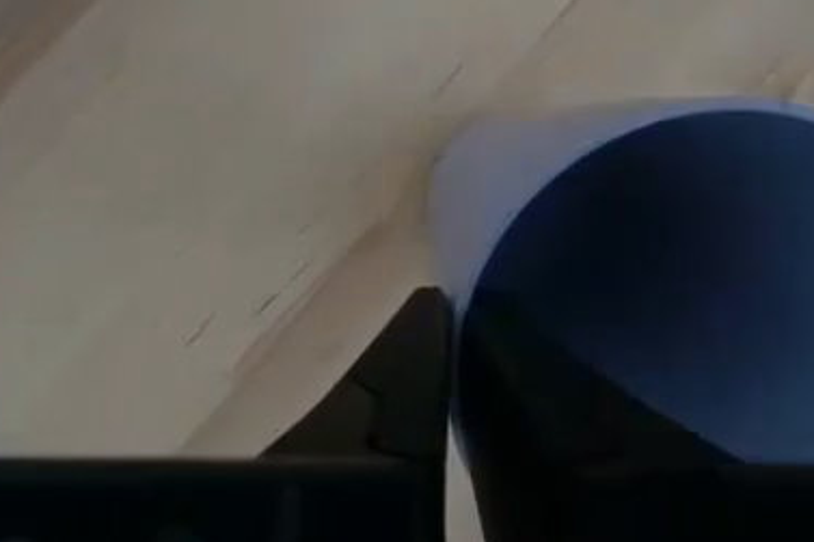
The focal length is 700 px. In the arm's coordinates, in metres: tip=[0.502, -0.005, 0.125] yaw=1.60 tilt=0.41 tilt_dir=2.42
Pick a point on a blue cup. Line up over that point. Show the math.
Blue cup: pixel (711, 238)
Going straight down, the gripper lands at: (311, 242)
Error right in the image ≈ 0.067 m
Error up in the image ≈ 0.010 m
Image right, in the arm's axes = (cos(yaw), sin(yaw)) = (cos(1.60), sin(1.60)) = (-0.029, 1.000)
Image up, in the arm's axes = (-sin(yaw), cos(yaw)) = (-1.000, -0.029)
Move = error right × image right + error up × image up = 0.067 × (-0.029, 1.000) + 0.010 × (-1.000, -0.029) = (-0.012, 0.067) m
Goal = tip + move = (0.502, -0.005) + (-0.012, 0.067) = (0.490, 0.062) m
Length of the move = √((-0.012)² + 0.067²) = 0.068 m
Lined up already (within 0.02 m)? 0.068 ≥ 0.02, so no
